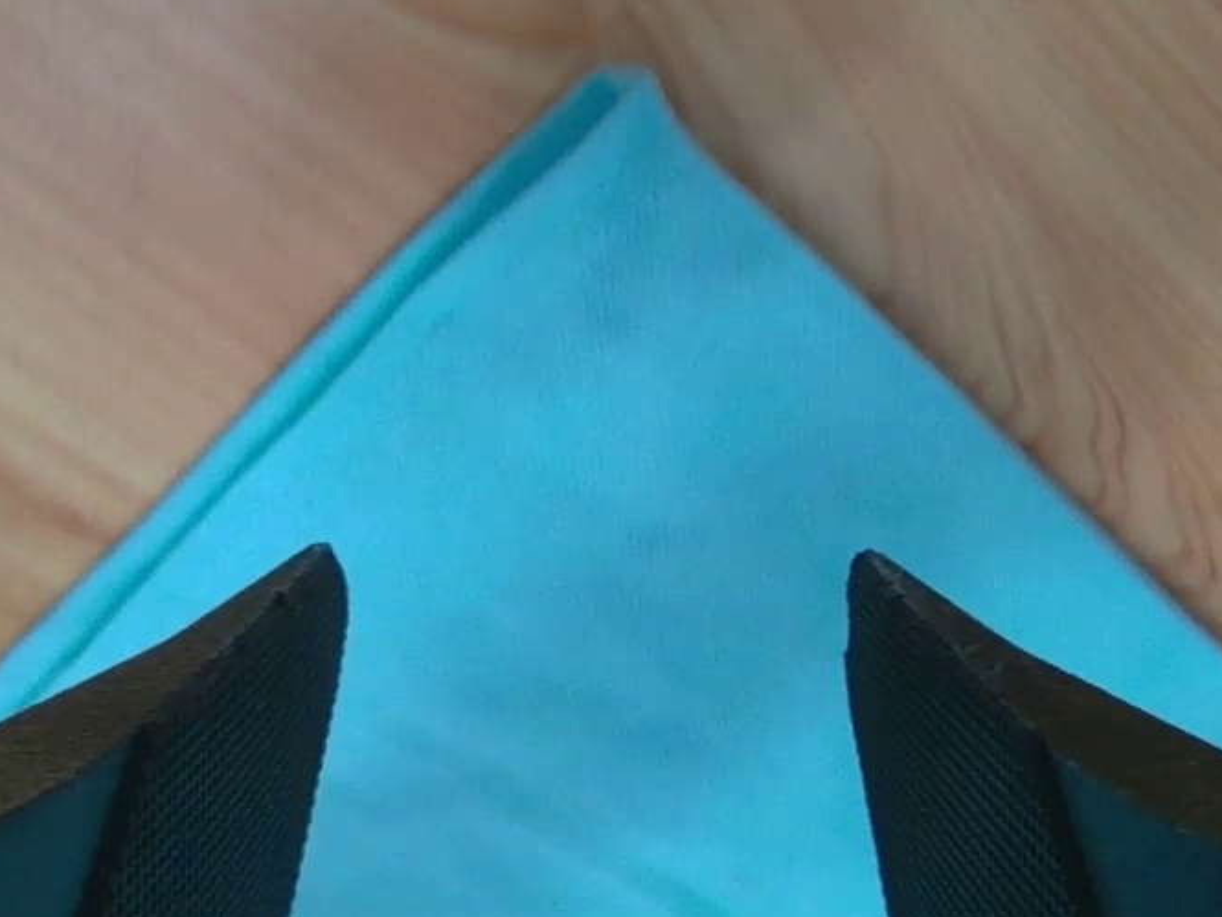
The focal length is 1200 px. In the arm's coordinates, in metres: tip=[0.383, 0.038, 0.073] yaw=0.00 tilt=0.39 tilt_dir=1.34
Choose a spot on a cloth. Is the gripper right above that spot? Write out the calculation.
Cloth: pixel (603, 427)
Going straight down, the gripper lands at: (561, 359)
Gap right in the image ≈ 0.008 m
Gap up in the image ≈ -0.013 m
Image right, in the arm's axes = (cos(yaw), sin(yaw)) = (cos(0.00), sin(0.00)) = (1.000, 0.000)
Image up, in the arm's axes = (-sin(yaw), cos(yaw)) = (0.000, 1.000)
Move = gap right × image right + gap up × image up = 0.008 × (1.000, 0.000) + (-0.013) × (0.000, 1.000) = (0.008, -0.013) m
New position = tip + move = (0.383, 0.038) + (0.008, -0.013) = (0.391, 0.025) m
Distance to move = √(0.008² + (-0.013)²) = 0.015 m
Lined up (within 0.02 m)? 0.015 < 0.02, so yes
